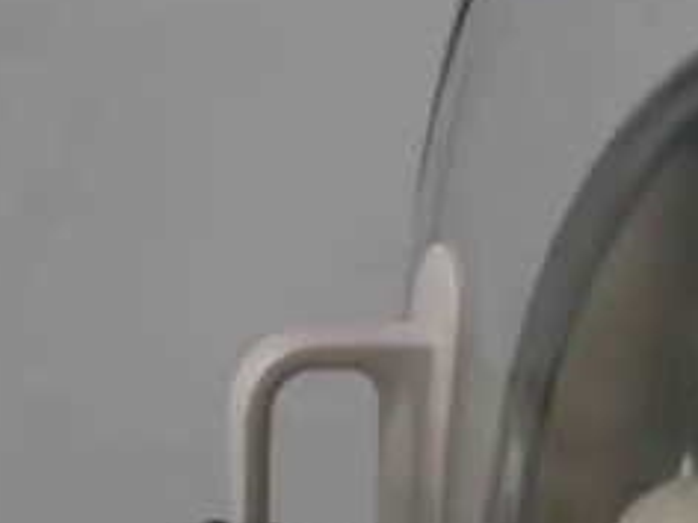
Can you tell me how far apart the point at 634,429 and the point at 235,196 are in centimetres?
25.5

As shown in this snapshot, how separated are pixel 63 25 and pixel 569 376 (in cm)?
32.7

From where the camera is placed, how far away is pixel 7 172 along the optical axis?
1.668ft

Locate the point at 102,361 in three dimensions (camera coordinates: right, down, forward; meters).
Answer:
(-0.135, 0.055, 0.517)

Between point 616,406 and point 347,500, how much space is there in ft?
0.744

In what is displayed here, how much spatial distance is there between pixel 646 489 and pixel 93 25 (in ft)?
1.164

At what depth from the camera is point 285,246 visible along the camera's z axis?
530mm

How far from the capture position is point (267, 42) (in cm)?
52.7

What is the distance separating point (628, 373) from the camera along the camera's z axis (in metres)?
0.344

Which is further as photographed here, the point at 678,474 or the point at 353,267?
the point at 353,267

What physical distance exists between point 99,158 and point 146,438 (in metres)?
0.155

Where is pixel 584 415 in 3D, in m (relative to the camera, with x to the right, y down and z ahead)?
(0.079, 0.054, 0.349)

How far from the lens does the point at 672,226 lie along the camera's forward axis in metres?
0.316

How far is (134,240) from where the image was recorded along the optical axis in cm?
51.8

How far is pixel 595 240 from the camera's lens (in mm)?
328

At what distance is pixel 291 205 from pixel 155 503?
0.180m

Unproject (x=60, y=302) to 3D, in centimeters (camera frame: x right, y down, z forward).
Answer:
(-15.7, 2.2, 51.3)

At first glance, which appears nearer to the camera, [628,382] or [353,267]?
[628,382]

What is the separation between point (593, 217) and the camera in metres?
0.325

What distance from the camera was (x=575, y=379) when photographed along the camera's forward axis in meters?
0.346
